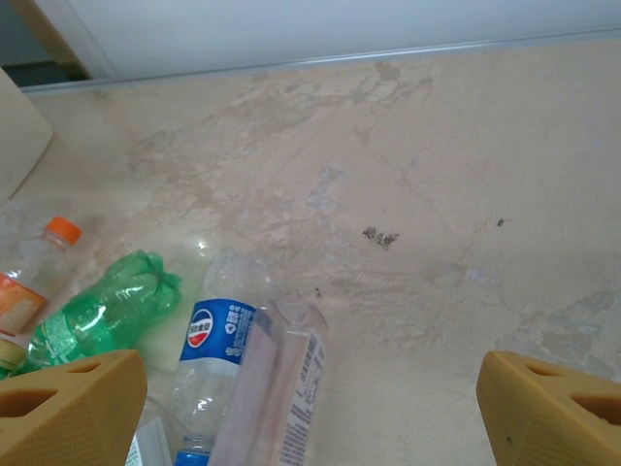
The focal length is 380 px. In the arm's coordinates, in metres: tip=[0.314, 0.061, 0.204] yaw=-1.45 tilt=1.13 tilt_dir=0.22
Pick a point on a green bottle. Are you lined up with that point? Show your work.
Green bottle: pixel (104, 319)
Where the gripper would land if lowered vertically: (375, 460)
Gap right in the picture: about -0.192 m
Gap up in the picture: about 0.090 m
Picture right, in the arm's axes = (cos(yaw), sin(yaw)) = (cos(-1.45), sin(-1.45)) = (0.121, -0.993)
Picture up, in the arm's axes = (-sin(yaw), cos(yaw)) = (0.993, 0.121)
Move = gap right * picture right + gap up * picture up = -0.192 * (0.121, -0.993) + 0.090 * (0.993, 0.121) = (0.066, 0.202) m
New position = tip + move = (0.314, 0.061) + (0.066, 0.202) = (0.380, 0.263) m
Distance to move = sqrt(0.066^2 + 0.202^2) = 0.213 m
Lined up (within 0.02 m)? 0.213 >= 0.02, so no
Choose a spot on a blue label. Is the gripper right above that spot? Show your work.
Blue label: pixel (218, 329)
Where the gripper would land if lowered vertically: (375, 460)
Gap right in the picture: about -0.093 m
Gap up in the picture: about 0.073 m
Picture right, in the arm's axes = (cos(yaw), sin(yaw)) = (cos(-1.45), sin(-1.45)) = (0.121, -0.993)
Picture up, in the arm's axes = (-sin(yaw), cos(yaw)) = (0.993, 0.121)
Move = gap right * picture right + gap up * picture up = -0.093 * (0.121, -0.993) + 0.073 * (0.993, 0.121) = (0.061, 0.101) m
New position = tip + move = (0.314, 0.061) + (0.061, 0.101) = (0.375, 0.162) m
Distance to move = sqrt(0.061^2 + 0.101^2) = 0.118 m
Lined up (within 0.02 m)? 0.118 >= 0.02, so no
